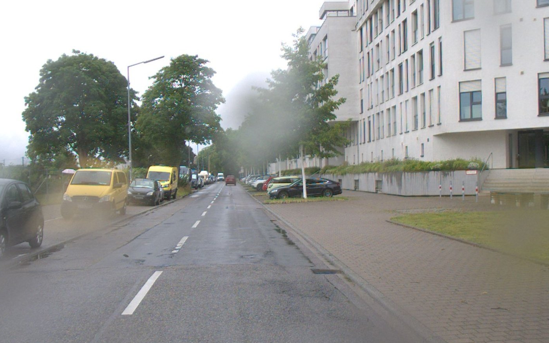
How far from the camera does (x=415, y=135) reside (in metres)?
45.7

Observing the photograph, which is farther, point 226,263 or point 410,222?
point 410,222

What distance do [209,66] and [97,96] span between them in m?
15.7

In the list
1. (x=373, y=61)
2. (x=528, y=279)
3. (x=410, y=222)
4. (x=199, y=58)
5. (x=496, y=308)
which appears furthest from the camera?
(x=199, y=58)

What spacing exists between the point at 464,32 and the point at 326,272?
32.3 metres

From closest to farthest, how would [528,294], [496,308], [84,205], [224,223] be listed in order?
[496,308] < [528,294] < [224,223] < [84,205]

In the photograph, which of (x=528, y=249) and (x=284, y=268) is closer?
(x=284, y=268)

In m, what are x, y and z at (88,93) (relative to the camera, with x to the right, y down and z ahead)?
(-22.23, -8.85, 74.76)

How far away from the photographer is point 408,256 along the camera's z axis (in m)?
11.2

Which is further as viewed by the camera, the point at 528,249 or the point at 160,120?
the point at 160,120

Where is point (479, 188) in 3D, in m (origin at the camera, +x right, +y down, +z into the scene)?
(11.29, 0.91, 35.25)

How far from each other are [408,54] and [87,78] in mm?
38643

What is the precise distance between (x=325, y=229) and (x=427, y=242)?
3934 mm

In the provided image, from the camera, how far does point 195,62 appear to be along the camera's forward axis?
64.0m

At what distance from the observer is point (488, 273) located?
8986 millimetres

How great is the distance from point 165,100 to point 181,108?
1.95 meters

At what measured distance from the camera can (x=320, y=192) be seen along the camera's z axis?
3869cm

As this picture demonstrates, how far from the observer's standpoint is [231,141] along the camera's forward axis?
67068 millimetres

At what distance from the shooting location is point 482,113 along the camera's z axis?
125 ft

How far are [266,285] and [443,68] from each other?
1330 inches

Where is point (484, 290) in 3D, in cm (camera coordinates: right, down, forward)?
(257, 139, 785)

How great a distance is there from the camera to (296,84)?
3758 centimetres

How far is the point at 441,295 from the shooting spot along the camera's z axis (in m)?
7.67
